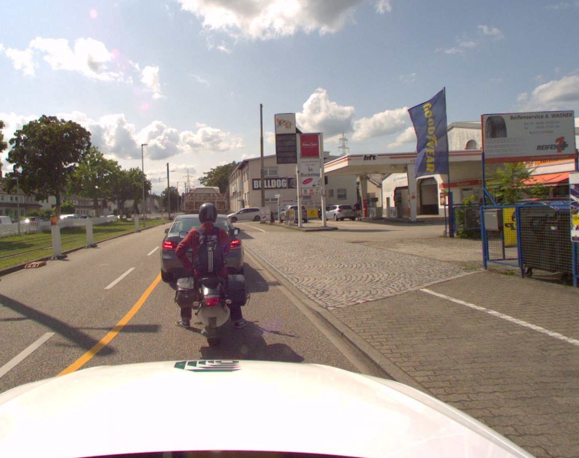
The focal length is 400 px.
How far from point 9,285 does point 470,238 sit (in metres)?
16.5

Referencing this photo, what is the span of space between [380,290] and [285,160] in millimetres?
19371

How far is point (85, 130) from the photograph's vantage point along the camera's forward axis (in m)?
39.4

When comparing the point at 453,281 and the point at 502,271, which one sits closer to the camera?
the point at 453,281

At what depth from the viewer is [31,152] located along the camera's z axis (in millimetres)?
34119

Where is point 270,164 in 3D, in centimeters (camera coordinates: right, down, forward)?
(-278, -796, 4998)

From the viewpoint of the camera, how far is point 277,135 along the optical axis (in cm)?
2578

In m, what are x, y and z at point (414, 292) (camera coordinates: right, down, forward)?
(1.95, 1.01, 7.26)

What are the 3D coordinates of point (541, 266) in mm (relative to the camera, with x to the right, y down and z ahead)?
(4242, 617, 8173)

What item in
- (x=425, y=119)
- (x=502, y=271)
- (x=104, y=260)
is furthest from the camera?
(x=425, y=119)

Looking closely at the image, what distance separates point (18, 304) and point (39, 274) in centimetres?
409

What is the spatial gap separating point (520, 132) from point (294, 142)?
17.6 metres

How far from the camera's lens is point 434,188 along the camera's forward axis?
152 ft

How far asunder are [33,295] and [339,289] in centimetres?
579

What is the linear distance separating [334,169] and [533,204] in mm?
24984

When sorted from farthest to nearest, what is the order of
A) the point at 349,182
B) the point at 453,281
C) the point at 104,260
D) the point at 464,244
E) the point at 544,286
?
1. the point at 349,182
2. the point at 464,244
3. the point at 104,260
4. the point at 453,281
5. the point at 544,286

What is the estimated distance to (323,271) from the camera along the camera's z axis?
962cm

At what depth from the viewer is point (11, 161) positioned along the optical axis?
3535cm

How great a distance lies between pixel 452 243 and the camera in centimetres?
1569

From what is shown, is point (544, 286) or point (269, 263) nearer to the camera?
point (544, 286)

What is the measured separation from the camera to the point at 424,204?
4610 cm

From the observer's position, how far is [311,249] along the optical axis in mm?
14149

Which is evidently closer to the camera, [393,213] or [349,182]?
[393,213]
